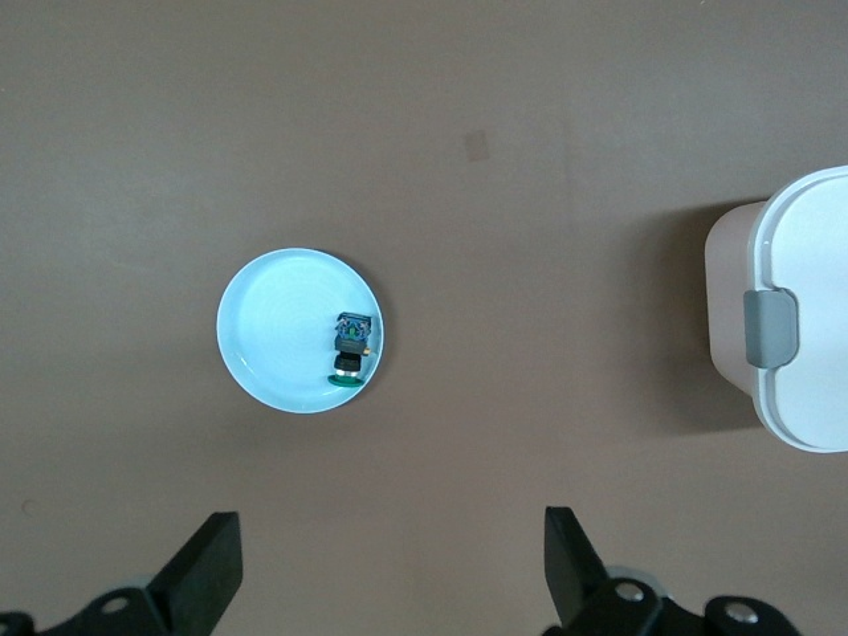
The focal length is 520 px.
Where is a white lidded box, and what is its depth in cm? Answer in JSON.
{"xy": [795, 318], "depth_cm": 40.6}
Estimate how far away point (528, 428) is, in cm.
59.2
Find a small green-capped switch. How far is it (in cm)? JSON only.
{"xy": [351, 346], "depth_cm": 55.0}
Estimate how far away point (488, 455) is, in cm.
59.8
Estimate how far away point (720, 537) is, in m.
0.608
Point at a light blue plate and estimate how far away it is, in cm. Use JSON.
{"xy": [270, 323], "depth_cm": 57.8}
